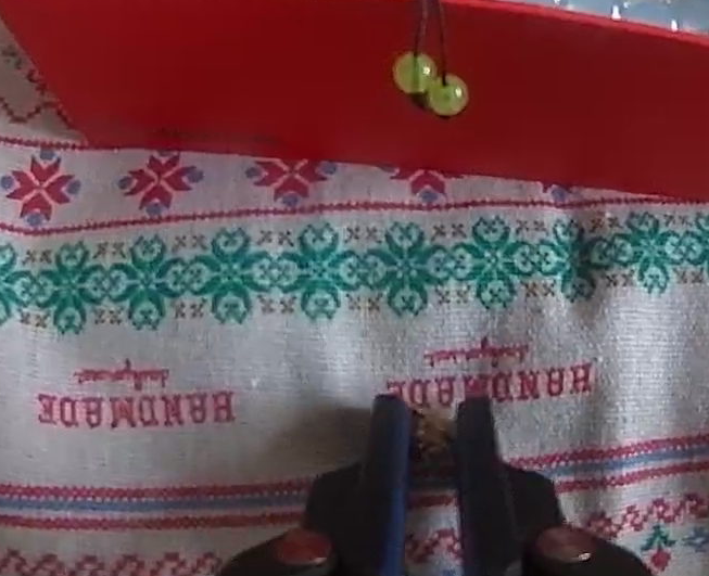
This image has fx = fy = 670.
Give me the range from the camera to the spot at pixel <150, 337>. Roughly is fine.
about 13 centimeters
Compared with the spot at pixel <589, 575>, is the small gold earring at pixel <430, 427> farther from the camera? Yes or no?
yes
For this image, determine the depth of the red jewelry box at pixel <566, 133>. Roughly is fine.
about 11 centimeters
The spot at pixel <365, 51> — depth? Roughly is fine.
about 10 centimeters
what depth is the spot at pixel <7, 268> at
Roughly is fine.
about 13 centimeters
Find the distance between the spot at pixel <457, 561> and the camera. Roughly is fine.
about 11 centimeters
What distance separates the spot at pixel <603, 252> from the camera? Roughly is fine.
about 13 centimeters
